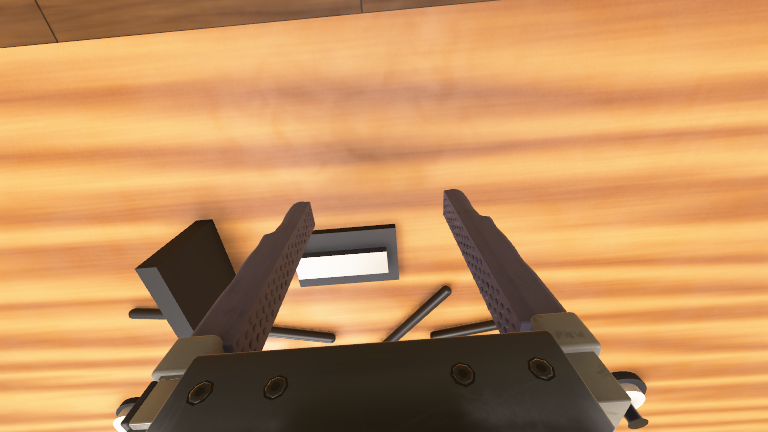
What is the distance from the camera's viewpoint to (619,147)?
0.730ft

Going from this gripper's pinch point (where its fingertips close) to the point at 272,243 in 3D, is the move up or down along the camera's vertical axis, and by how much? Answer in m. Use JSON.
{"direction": "down", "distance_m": 0.018}

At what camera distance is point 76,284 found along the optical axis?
276 mm

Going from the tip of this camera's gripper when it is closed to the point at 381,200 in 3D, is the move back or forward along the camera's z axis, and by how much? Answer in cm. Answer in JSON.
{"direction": "forward", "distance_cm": 7.2}

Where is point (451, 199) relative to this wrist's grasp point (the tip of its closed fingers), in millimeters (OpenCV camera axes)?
(41, -4, -18)

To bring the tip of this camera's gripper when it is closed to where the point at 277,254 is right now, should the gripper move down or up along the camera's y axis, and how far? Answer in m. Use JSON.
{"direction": "down", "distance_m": 0.022}

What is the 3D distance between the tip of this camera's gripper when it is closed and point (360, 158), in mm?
71

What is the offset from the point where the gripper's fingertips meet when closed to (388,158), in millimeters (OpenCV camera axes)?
(8, -42, 55)

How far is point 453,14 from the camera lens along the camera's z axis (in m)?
0.180

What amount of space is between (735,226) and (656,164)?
0.404ft

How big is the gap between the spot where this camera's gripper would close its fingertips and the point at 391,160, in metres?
0.070

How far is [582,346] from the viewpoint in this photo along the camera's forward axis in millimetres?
65

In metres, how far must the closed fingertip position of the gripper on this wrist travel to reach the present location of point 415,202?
0.080

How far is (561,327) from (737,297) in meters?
0.426

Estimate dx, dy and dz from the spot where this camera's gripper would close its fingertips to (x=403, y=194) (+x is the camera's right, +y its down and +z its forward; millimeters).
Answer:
(21, -14, 70)

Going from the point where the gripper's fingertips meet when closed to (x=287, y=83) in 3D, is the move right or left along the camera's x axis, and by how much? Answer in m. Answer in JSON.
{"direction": "left", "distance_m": 0.066}

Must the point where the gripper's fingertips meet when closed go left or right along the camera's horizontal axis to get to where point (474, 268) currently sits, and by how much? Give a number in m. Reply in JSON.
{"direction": "right", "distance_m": 0.041}

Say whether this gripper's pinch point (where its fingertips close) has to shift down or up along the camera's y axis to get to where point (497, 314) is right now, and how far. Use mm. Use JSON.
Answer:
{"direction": "down", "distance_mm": 38}

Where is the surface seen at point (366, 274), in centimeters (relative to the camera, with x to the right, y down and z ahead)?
(-1.7, 5.8, 26.7)

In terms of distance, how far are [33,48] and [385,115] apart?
243 millimetres
